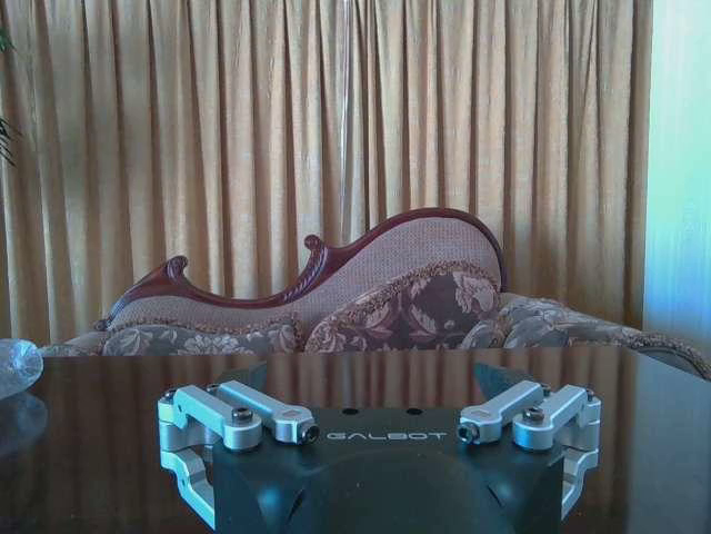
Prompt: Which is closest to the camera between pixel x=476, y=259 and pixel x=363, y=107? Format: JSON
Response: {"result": "pixel x=476, y=259"}

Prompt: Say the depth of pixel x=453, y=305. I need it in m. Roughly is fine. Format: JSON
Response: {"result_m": 1.5}

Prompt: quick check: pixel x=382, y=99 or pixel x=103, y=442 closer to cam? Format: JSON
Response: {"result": "pixel x=103, y=442"}

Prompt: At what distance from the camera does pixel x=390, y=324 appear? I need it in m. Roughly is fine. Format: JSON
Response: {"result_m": 1.5}

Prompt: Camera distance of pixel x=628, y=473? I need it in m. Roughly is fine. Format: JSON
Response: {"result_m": 0.3}

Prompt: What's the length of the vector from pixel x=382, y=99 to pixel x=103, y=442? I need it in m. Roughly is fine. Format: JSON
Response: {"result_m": 2.2}

